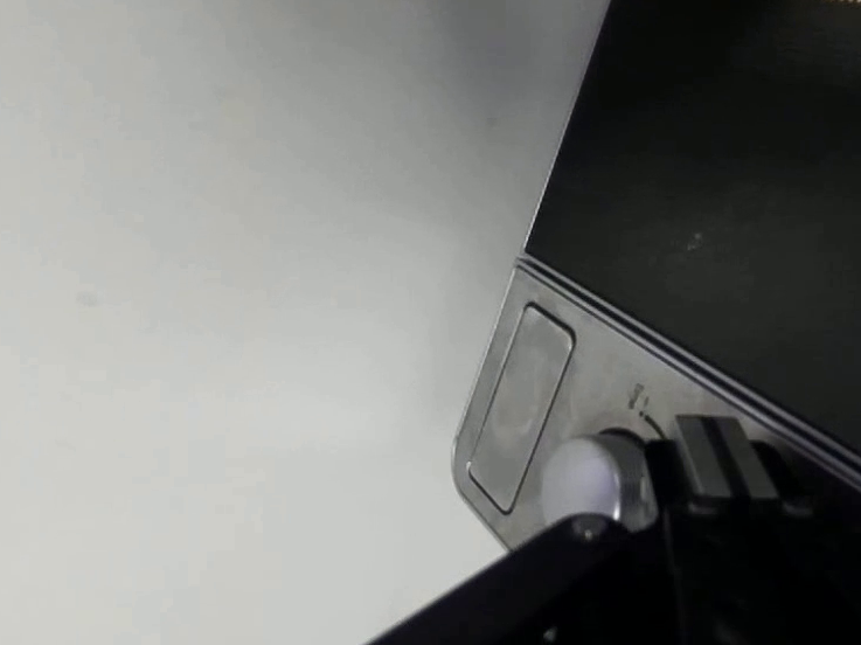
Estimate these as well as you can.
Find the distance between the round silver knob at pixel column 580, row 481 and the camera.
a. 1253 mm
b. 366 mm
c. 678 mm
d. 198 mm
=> d. 198 mm
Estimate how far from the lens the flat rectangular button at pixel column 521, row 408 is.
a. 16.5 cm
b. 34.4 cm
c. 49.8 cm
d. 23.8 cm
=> d. 23.8 cm
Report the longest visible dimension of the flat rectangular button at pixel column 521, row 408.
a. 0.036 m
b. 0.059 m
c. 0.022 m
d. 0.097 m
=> b. 0.059 m
